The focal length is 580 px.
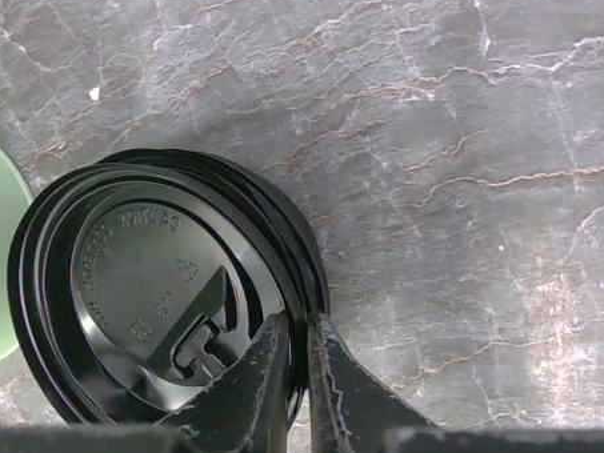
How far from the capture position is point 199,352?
17.0 cm

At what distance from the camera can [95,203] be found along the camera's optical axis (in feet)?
0.544

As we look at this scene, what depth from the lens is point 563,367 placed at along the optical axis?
17.6 cm

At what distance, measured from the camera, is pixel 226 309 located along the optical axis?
0.164 meters

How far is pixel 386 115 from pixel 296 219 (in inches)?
1.65

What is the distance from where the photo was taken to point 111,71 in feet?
0.656

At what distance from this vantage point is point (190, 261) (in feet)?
0.536

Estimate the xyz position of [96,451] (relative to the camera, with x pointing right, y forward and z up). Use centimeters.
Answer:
(-1.2, 3.2, -1.3)

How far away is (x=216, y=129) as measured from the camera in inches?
7.61

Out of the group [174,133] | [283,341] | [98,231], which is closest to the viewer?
[283,341]

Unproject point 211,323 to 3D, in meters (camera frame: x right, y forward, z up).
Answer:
(-0.026, 0.166, -0.028)

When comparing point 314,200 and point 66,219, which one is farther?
point 314,200

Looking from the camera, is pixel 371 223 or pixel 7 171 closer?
pixel 371 223

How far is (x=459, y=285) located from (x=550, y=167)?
4.4 centimetres

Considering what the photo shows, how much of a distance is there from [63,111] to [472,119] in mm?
140

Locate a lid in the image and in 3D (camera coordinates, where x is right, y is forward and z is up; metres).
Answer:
(142, 287), at (-0.048, 0.171, -0.018)

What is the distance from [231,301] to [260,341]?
4.5cm

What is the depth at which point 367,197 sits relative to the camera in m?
0.184
